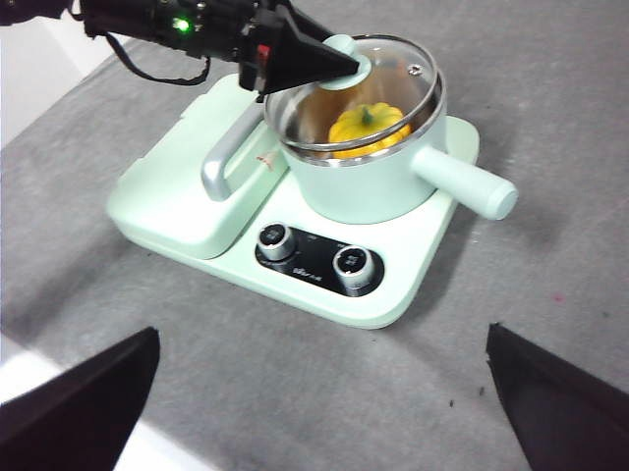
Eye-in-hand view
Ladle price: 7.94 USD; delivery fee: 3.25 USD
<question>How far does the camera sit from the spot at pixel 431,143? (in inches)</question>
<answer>14.7</answer>
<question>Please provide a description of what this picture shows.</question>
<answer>A black robotic gripper holds the knob of a clear lid over a pale green pot containing a yellow pumpkin-like item, and the pot sits on a matching appliance with two control knobs.</answer>
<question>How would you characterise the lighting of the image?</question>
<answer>The scene is brightly lit, and a pale area at the lower left appears overexposed.</answer>
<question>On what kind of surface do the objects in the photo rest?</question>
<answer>The objects rest on a grey, slightly mottled flat surface.</answer>
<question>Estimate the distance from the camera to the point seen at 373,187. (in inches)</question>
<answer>15.0</answer>
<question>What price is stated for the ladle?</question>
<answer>7.94 USD</answer>
